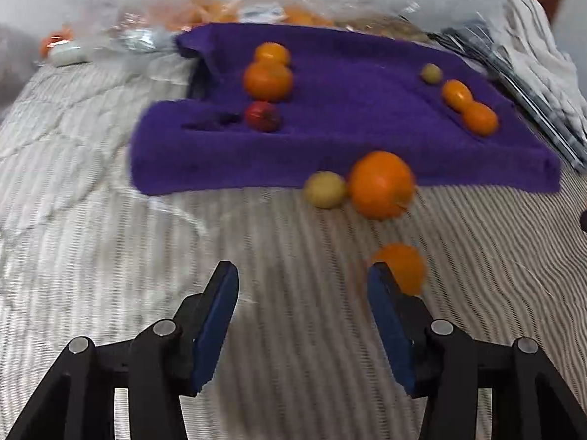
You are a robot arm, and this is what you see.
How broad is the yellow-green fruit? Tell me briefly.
Probably around 26 mm.
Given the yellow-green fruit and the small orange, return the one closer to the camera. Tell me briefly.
Closer: the small orange
